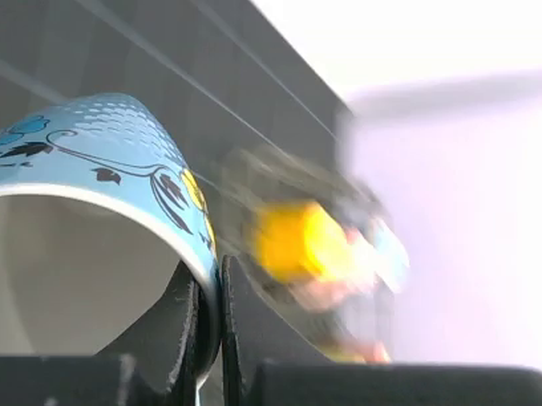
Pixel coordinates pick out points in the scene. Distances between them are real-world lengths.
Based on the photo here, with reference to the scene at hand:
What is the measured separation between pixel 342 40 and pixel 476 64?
27.1 centimetres

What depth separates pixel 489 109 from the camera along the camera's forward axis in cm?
97.5

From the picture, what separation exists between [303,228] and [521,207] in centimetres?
46.0

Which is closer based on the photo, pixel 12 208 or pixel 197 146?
pixel 12 208

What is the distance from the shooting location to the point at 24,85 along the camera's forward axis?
414 millimetres

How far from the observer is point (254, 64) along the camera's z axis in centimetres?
77.5

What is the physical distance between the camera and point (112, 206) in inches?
4.24

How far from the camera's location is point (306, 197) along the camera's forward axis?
0.868m

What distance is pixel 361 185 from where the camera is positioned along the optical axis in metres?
1.047

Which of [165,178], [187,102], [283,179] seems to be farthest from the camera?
[283,179]

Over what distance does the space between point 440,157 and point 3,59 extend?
796 millimetres

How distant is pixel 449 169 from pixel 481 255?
16.6 centimetres

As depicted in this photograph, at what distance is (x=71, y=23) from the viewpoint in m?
0.464

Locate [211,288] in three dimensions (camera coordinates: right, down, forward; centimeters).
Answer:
(-1.3, 1.9, 11.4)

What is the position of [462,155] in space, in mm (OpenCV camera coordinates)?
(345, -86, 976)

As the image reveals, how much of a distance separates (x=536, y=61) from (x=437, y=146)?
0.217 m

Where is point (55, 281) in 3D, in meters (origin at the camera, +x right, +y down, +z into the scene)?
(-0.074, 0.027, 0.172)

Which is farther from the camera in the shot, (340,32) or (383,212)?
(383,212)

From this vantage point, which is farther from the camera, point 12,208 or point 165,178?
point 12,208

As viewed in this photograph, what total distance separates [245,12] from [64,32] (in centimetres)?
36.3

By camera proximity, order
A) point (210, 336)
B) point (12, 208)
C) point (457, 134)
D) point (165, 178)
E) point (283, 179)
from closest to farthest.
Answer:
point (210, 336)
point (165, 178)
point (12, 208)
point (283, 179)
point (457, 134)

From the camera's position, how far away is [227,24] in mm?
713

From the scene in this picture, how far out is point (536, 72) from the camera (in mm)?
952
